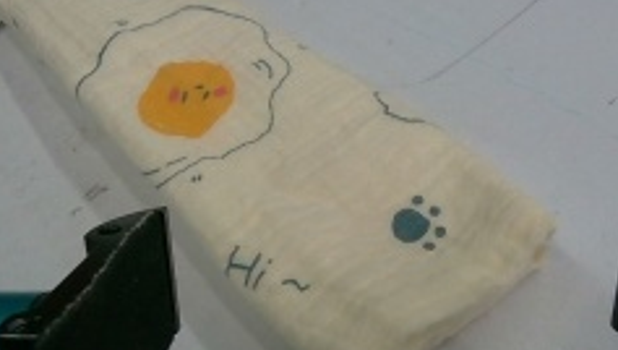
Q1. Distance from the point at (162, 301) to the point at (564, 348) in metres?
A1. 0.106

Q2. From the camera's point of view, is the point at (162, 301) or the point at (160, 158) farther away?
A2. point at (160, 158)

Q3. If I drew a straight line from the point at (19, 259) to the point at (50, 210), how long would it be in metres?
A3. 0.021

Q4. If you measured from the camera, would the point at (19, 259) or the point at (507, 19) be closer?
A4. point at (19, 259)

Q5. From this vantage point, how far off is the point at (564, 348) in metres?
A5. 0.143

